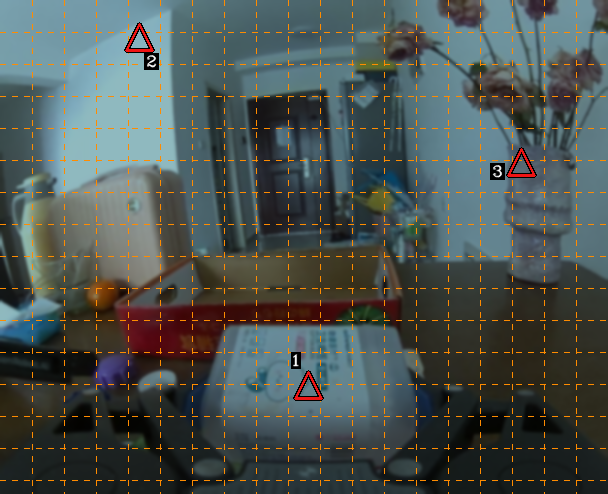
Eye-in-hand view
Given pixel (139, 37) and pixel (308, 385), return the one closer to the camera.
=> The nearer one is pixel (308, 385).
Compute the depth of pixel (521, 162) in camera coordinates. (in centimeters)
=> 46.2 cm.
